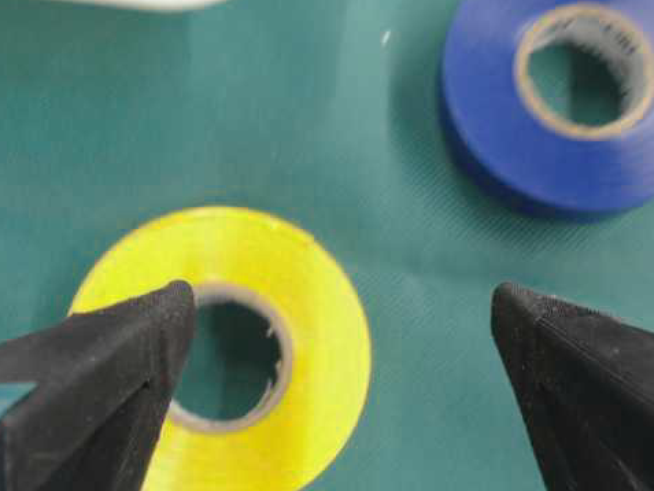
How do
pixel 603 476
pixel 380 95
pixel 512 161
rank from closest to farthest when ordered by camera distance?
pixel 603 476
pixel 512 161
pixel 380 95

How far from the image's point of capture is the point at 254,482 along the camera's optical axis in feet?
0.665

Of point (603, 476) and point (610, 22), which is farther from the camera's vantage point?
point (610, 22)

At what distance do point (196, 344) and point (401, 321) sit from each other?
0.176ft

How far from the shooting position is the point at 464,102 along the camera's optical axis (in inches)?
8.81

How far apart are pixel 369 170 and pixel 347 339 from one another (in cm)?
5.0

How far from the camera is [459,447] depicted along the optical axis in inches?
8.78

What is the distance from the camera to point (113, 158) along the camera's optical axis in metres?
0.234

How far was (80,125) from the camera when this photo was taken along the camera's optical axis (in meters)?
0.236

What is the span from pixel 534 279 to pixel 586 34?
0.068m

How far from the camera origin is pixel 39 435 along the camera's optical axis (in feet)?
0.326

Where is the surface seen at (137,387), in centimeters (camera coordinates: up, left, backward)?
(-2.2, 2.9, -13.2)

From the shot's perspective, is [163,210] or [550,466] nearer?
[550,466]

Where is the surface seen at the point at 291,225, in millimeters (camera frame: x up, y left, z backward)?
(5, 9, -233)

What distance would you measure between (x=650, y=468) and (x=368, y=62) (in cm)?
16.9

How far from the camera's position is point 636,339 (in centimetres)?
12.0

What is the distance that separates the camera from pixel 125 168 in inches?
9.20

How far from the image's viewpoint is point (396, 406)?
22.4cm

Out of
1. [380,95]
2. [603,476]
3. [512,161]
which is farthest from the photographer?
[380,95]

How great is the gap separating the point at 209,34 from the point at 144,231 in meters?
0.062

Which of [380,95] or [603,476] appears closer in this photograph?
[603,476]

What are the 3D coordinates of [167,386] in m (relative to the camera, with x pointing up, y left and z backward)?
(-0.024, 0.027, -0.149)

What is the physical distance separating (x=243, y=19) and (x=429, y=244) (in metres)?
0.081
